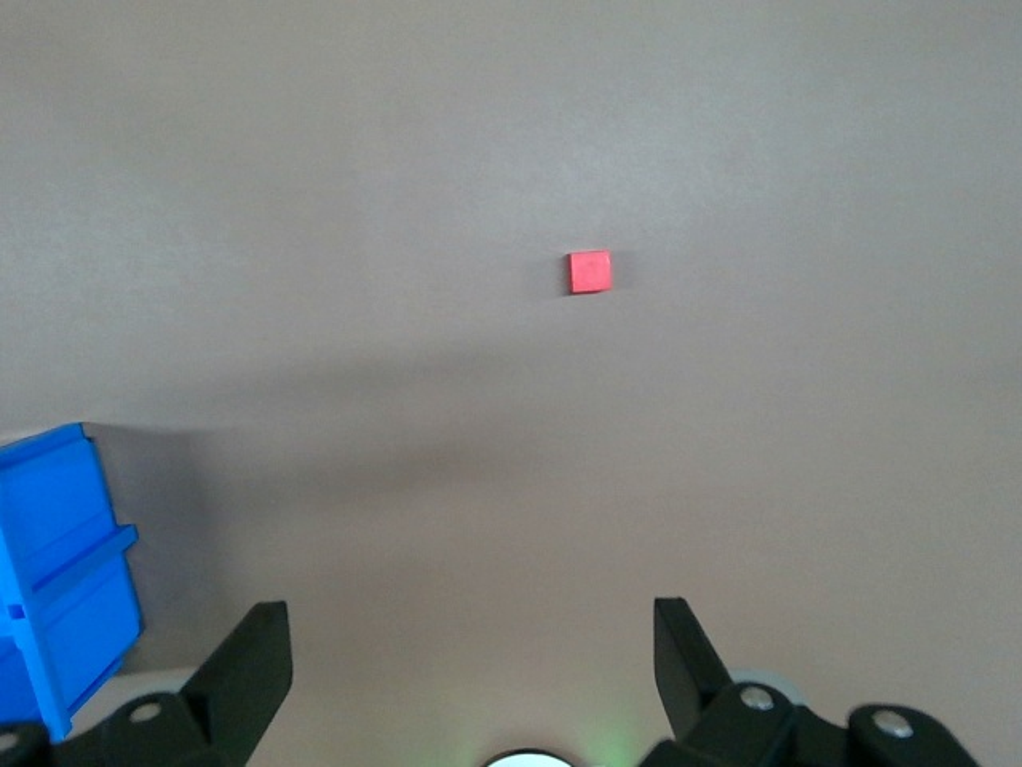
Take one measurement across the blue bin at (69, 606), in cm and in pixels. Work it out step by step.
Physical span ≈ 26.6 cm
Opposite edges: (71, 425), (71, 716)
Span in the image = 716 - 425 = 291 px
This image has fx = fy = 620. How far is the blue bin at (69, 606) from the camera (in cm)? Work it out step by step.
Depth = focal length * physical span / span in the image = 620 * 26.6 / 291 = 56.7 cm
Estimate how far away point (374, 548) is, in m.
0.65
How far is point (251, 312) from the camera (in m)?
0.60
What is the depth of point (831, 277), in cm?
58.8
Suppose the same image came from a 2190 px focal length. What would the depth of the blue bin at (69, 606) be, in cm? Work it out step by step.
Depth = focal length * physical span / span in the image = 2190 * 26.6 / 291 = 200.2 cm
